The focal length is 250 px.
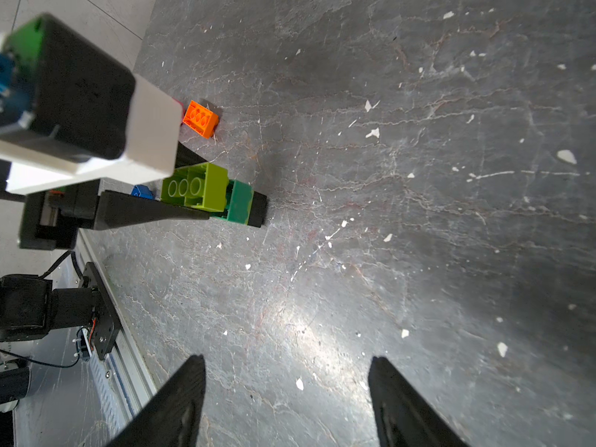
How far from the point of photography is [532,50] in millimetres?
158

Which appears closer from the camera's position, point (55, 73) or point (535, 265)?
point (55, 73)

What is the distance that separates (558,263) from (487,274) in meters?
0.031

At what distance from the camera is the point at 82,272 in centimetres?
53.3

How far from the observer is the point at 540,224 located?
5.69 inches

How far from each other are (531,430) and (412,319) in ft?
0.233

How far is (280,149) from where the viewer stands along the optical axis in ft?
0.860

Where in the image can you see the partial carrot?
(216,193)

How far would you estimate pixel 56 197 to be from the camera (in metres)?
0.128

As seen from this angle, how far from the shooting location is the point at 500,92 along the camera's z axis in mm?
164

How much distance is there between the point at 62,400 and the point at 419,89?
77.1 cm

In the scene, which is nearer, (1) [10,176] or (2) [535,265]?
(1) [10,176]

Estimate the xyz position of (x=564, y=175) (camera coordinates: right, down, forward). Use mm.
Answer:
(147, -25, 142)

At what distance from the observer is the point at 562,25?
152 mm

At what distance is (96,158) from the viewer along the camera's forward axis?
0.085 meters

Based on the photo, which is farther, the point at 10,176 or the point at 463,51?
the point at 463,51

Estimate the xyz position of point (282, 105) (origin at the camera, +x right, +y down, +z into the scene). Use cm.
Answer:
(-1.8, -11.9, 27.0)
